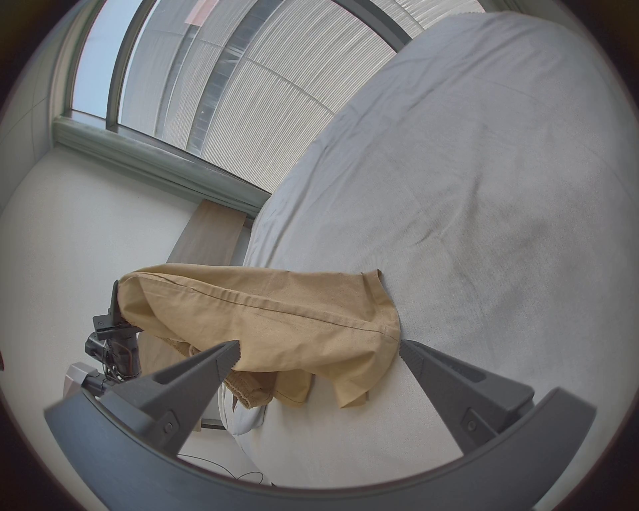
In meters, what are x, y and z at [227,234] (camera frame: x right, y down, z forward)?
(-0.681, -0.161, 1.189)

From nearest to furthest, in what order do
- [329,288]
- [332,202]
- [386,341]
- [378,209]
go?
[386,341]
[329,288]
[378,209]
[332,202]

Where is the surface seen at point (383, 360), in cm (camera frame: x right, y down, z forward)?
(6.7, 10.9, 15.6)

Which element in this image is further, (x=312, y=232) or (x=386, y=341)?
(x=312, y=232)

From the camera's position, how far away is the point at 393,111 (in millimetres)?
340

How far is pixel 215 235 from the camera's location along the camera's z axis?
3.689 ft

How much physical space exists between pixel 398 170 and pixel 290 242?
0.38 m

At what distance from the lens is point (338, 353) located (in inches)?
6.09

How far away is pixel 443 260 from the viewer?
6.54 inches

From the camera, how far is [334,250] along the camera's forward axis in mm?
344

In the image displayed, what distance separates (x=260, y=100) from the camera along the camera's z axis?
2.673ft

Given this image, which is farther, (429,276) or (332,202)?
(332,202)

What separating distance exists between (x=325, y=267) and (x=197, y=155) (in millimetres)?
1420

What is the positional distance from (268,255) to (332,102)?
3.267 ft

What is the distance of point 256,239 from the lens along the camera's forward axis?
1.06 metres

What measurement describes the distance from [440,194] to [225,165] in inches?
56.46

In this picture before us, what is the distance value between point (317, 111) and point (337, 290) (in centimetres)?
115.7

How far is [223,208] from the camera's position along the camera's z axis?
127.7cm

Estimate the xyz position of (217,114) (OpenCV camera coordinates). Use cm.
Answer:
(-67.8, -94.2, 84.2)

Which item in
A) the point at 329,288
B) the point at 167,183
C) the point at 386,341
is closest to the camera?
the point at 386,341

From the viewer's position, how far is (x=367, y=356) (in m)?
0.15

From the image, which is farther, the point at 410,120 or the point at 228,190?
the point at 228,190

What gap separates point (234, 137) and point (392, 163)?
1.20 m
